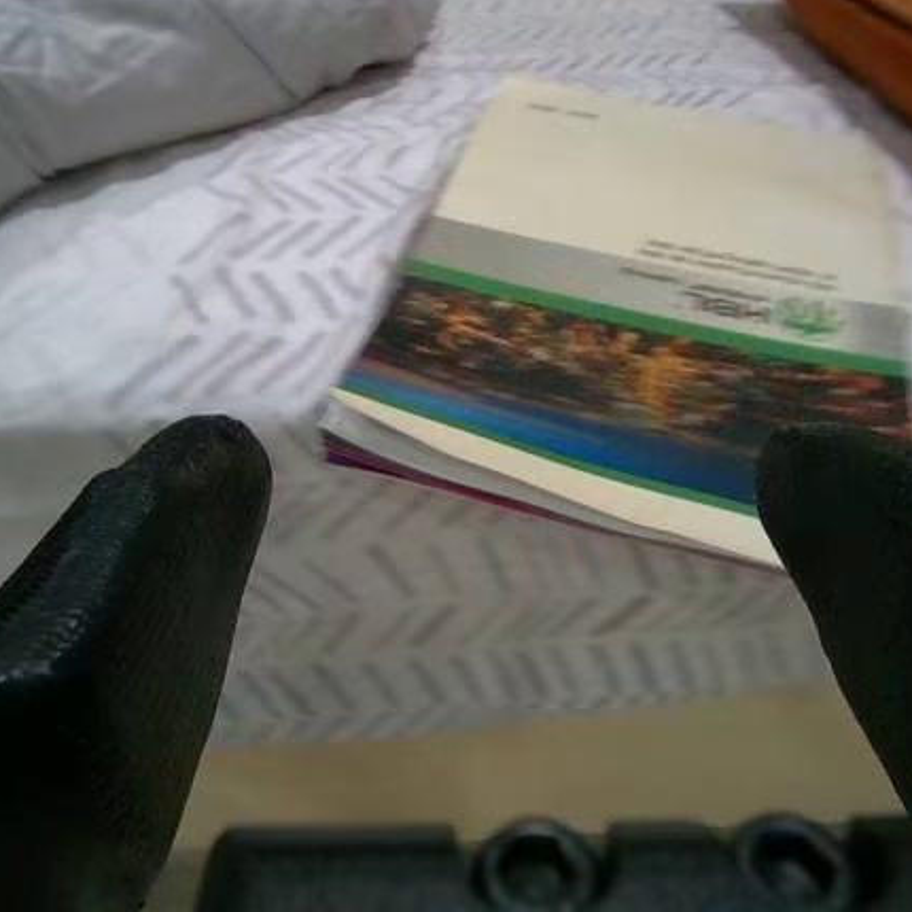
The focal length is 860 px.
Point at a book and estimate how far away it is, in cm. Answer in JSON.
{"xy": [641, 287], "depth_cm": 34.8}
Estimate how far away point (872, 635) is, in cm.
8.0
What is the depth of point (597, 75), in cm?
52.9
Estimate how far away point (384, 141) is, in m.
0.43
